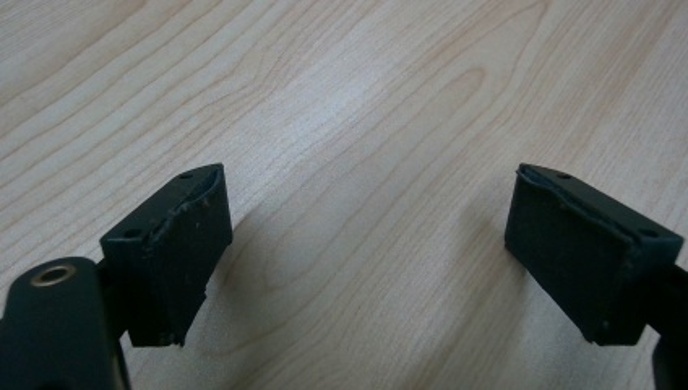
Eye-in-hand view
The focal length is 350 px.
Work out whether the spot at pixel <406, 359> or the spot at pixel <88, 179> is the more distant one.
spot at pixel <88, 179>
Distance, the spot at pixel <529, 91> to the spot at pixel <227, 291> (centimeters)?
11.9
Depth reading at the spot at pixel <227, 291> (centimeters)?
9.5
